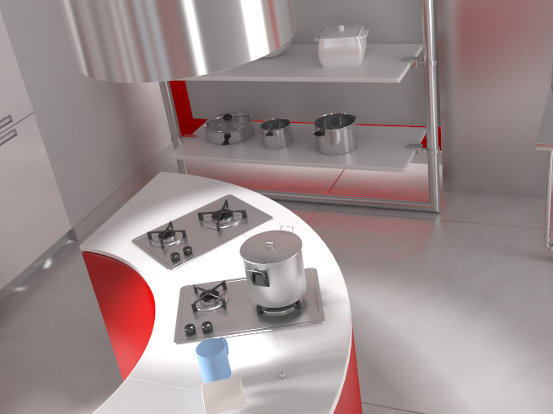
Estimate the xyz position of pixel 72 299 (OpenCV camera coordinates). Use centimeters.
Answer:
(-111, 51, 410)

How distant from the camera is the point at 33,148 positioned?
4267 millimetres

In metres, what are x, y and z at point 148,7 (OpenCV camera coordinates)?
(-0.31, -0.49, 1.83)

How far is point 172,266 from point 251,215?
39 centimetres

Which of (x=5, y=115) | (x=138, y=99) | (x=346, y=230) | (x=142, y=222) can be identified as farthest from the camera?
(x=138, y=99)

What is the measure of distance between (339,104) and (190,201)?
1.87 m

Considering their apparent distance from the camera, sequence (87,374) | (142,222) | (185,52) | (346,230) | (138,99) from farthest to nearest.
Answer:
(138,99), (346,230), (87,374), (142,222), (185,52)

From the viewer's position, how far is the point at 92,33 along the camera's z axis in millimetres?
1927

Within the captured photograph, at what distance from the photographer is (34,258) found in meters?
4.34

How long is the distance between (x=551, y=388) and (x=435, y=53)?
201 cm

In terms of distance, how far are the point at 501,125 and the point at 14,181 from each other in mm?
2733

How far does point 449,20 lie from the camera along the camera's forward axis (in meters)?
4.02

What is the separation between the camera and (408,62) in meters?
3.93

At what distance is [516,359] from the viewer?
126 inches

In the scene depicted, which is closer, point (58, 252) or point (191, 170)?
point (58, 252)

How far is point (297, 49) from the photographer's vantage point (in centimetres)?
439

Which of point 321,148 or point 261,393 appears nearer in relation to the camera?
point 261,393

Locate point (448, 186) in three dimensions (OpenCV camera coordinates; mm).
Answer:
(1047, -125, 4524)

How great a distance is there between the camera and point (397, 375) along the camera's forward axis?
3.22 m

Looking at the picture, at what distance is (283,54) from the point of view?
4.34 m

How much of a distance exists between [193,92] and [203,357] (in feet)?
10.7

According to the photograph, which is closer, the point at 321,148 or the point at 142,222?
the point at 142,222

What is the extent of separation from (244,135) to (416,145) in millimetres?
1063
